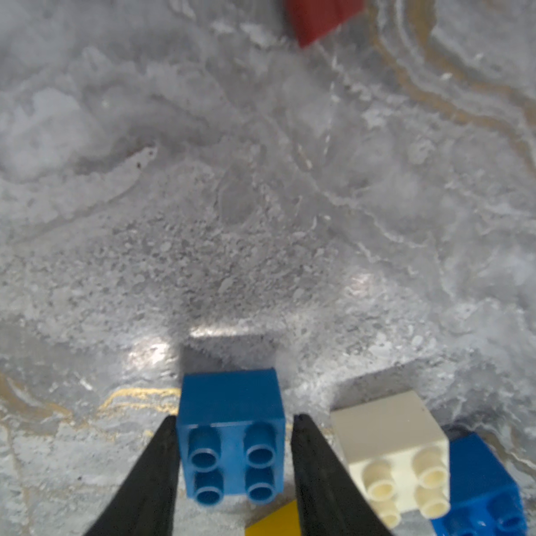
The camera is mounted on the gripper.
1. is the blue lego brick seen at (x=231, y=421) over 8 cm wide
No
